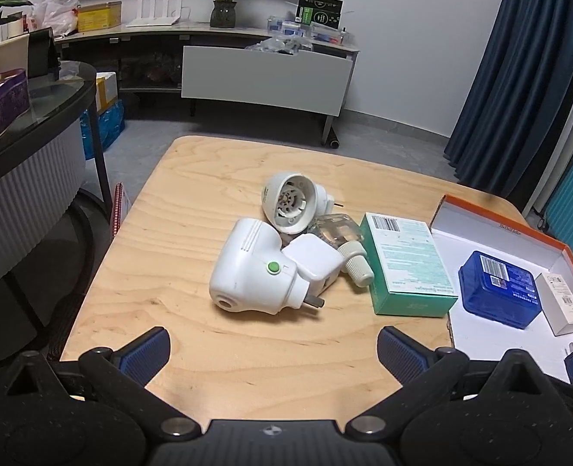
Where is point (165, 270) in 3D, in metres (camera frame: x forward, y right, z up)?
(0.243, -0.096, -0.029)

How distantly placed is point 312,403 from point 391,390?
2.31 inches

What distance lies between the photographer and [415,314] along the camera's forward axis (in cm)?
24.7

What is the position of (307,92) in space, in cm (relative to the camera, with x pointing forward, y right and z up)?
(108.0, 7.6, 50.4)

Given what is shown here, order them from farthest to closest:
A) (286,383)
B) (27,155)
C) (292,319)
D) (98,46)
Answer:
1. (98,46)
2. (27,155)
3. (292,319)
4. (286,383)

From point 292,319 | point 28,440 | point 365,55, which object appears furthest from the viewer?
point 365,55

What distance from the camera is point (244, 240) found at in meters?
0.212

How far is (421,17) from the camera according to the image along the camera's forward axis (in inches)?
47.06

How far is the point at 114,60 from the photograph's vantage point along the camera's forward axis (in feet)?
3.414

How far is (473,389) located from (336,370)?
0.140 metres

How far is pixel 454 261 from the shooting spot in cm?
31.4

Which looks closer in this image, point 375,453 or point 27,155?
point 375,453

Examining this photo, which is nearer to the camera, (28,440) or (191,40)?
(28,440)

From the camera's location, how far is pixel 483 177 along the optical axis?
124.6 centimetres

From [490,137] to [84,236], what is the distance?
1.552 m

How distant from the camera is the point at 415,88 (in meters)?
1.459

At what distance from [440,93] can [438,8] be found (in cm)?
47.1

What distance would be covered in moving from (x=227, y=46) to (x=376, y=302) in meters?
1.116

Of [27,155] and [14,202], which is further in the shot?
[14,202]

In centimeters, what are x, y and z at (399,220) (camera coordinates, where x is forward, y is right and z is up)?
(29.8, 10.8, 1.3)

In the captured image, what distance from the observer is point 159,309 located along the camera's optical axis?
216 millimetres

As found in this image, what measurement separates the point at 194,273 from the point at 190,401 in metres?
0.104

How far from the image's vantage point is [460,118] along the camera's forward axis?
1432 millimetres
